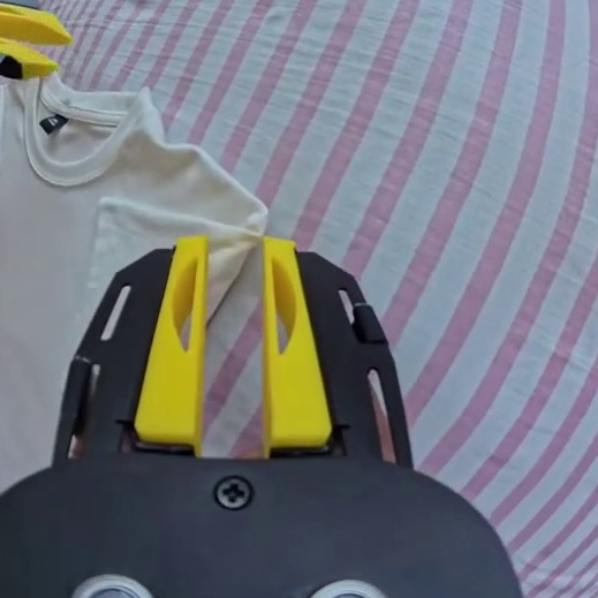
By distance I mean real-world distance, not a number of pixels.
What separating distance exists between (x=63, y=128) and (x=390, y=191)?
38.4 cm

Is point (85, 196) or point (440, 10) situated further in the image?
point (85, 196)

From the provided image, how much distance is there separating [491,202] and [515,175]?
0.096 feet

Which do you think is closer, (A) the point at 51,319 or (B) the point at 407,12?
(B) the point at 407,12

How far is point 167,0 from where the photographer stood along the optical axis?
0.798 feet

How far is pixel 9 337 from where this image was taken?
13.70 inches

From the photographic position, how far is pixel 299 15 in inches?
8.60

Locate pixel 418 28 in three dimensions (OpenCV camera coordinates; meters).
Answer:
(0.111, -0.212, 0.198)

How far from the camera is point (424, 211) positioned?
21.9 centimetres

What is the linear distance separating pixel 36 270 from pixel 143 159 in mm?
219

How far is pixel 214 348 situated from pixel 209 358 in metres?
0.01

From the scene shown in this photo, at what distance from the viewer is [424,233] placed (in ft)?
0.72

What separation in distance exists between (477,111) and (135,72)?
34.0 cm

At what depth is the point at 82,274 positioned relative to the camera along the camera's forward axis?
0.30 meters

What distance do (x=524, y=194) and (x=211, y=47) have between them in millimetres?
303

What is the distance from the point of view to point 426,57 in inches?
7.93

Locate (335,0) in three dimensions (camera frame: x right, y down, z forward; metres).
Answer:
(0.047, -0.258, 0.209)

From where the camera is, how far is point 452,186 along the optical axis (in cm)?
21.2

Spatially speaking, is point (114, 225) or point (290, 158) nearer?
point (290, 158)

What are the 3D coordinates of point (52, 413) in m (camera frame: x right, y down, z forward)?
(-0.315, 0.168, 0.337)

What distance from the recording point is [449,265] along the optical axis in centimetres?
21.8
